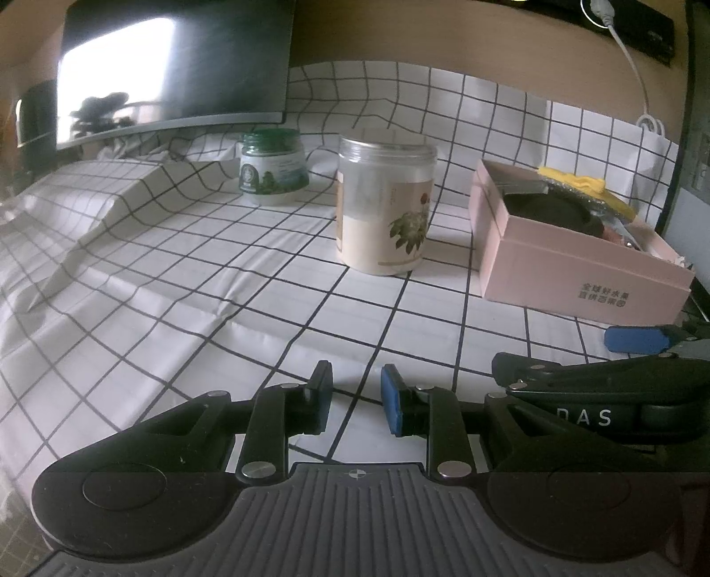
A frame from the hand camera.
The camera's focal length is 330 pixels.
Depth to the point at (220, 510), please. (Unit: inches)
1.8 in.
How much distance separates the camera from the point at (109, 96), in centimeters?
42.1 cm.
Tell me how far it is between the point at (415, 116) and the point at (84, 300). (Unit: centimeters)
45.4 cm.
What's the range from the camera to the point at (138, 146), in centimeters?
50.2 cm.
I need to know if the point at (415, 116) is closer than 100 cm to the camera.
Yes.
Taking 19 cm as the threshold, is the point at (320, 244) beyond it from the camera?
Yes.
